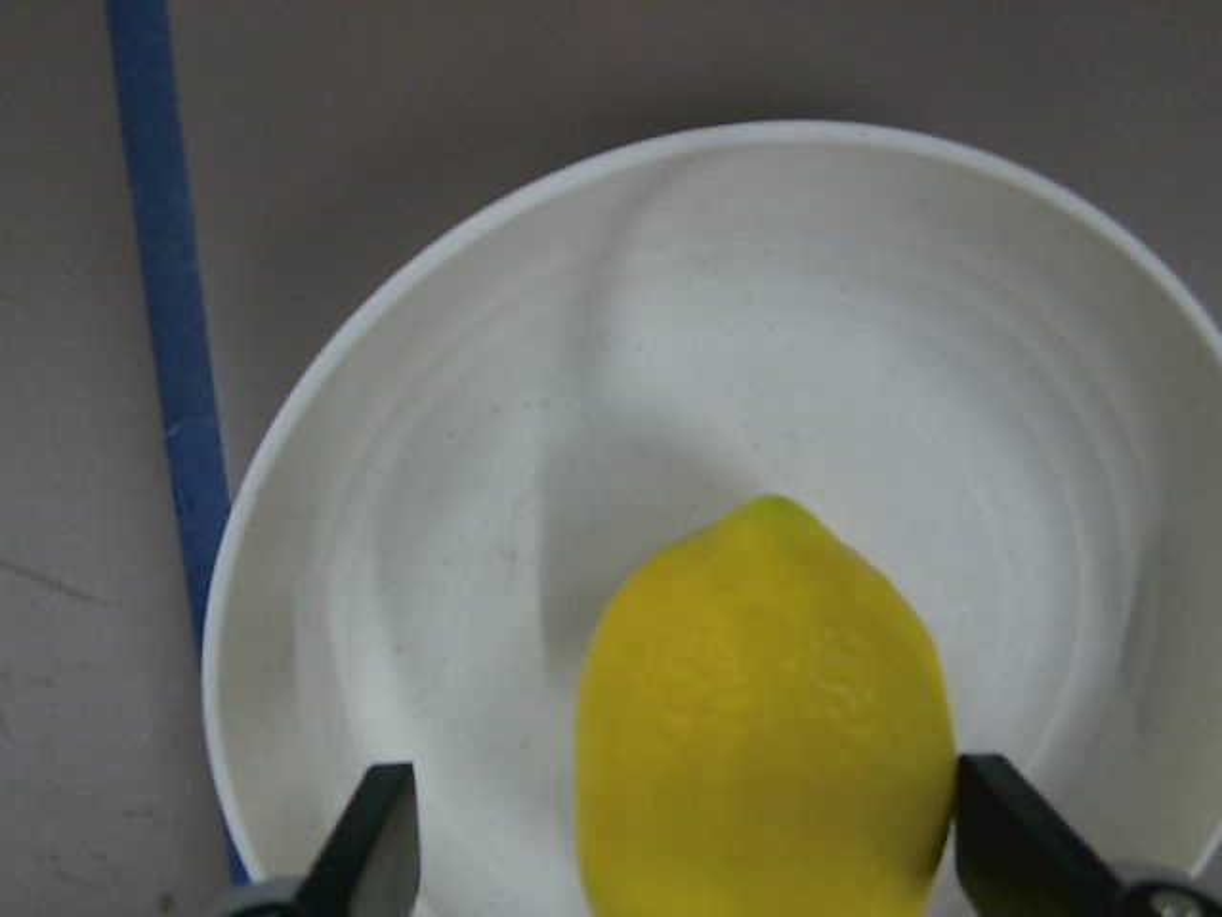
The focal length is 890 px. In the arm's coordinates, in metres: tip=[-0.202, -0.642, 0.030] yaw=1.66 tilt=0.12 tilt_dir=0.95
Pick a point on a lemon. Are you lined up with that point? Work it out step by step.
Lemon: at (762, 705)
Where the gripper would land: (680, 778)
Offset right in the image: about 0.007 m
Offset up in the image: about 0.030 m
Image right, in the arm's axes = (cos(yaw), sin(yaw)) = (cos(1.66), sin(1.66)) = (-0.089, 0.996)
Image up, in the arm's axes = (-sin(yaw), cos(yaw)) = (-0.996, -0.089)
Move = offset right * image right + offset up * image up = 0.007 * (-0.089, 0.996) + 0.030 * (-0.996, -0.089) = (-0.031, 0.004) m
Target = tip + move = (-0.202, -0.642) + (-0.031, 0.004) = (-0.233, -0.638) m
Distance to move = sqrt((-0.031)^2 + 0.004^2) = 0.031 m
Lined up (within 0.02 m)? 0.031 >= 0.02, so no
